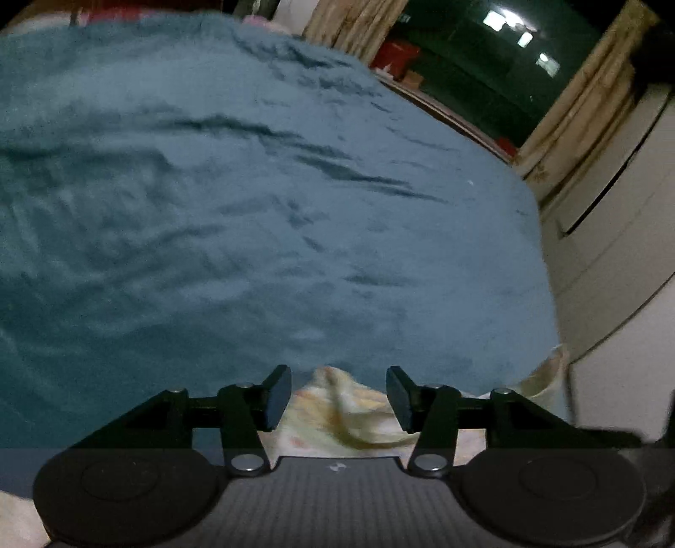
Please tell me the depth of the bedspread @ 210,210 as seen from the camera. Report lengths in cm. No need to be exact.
About 31 centimeters.
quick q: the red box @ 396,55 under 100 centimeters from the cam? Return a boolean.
False
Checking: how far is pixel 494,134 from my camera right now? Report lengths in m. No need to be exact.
Estimated at 2.23 meters.
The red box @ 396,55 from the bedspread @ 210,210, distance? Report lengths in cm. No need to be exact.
Around 229 centimeters, point to point.
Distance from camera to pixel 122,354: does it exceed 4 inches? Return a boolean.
True
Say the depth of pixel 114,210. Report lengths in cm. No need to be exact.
It's about 25 centimeters away.
